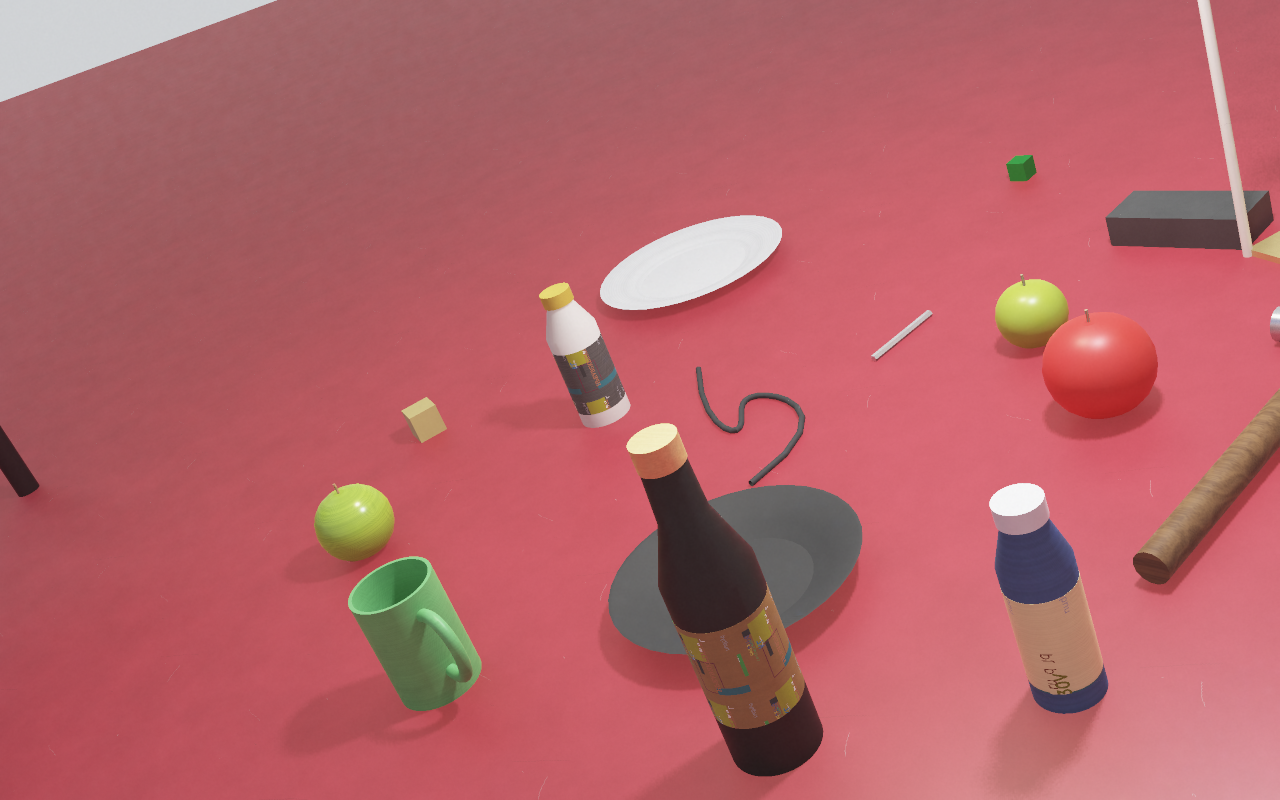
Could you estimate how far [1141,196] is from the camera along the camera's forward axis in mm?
1278

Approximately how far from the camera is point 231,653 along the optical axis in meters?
1.21

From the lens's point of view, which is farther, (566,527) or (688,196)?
(688,196)

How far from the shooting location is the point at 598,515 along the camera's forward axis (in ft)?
3.90

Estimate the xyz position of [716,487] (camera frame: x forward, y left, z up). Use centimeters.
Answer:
(115.9, -6.4, -7.3)

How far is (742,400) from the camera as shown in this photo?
49.76 inches

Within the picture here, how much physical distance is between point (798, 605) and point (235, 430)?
933mm

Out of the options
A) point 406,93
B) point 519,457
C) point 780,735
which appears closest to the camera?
point 780,735

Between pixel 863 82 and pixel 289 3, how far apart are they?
13.792 feet

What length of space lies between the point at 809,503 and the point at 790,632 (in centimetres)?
12.9

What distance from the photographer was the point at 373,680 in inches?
42.97

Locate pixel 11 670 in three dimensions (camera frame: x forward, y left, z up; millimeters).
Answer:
(1332, 606, -261)

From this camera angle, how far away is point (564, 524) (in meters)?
1.20

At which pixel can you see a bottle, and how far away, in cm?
(583, 359), 129.9 cm

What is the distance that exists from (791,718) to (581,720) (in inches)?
7.28

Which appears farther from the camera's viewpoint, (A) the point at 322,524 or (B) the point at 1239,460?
(A) the point at 322,524

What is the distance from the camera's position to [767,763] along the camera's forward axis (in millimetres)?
838

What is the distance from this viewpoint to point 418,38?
3.71 metres
